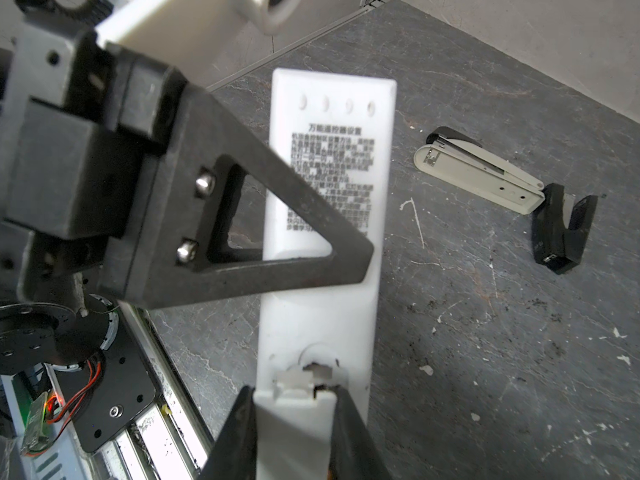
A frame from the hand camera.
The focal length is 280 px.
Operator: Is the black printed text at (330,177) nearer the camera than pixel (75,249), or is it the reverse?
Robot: pixel (75,249)
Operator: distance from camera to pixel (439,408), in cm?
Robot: 27.7 cm
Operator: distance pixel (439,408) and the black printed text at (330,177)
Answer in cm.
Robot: 26.3 cm
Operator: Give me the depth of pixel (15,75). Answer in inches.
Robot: 2.3 in
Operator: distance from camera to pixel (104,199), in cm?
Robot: 7.1 cm
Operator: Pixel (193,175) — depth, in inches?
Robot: 3.3 in
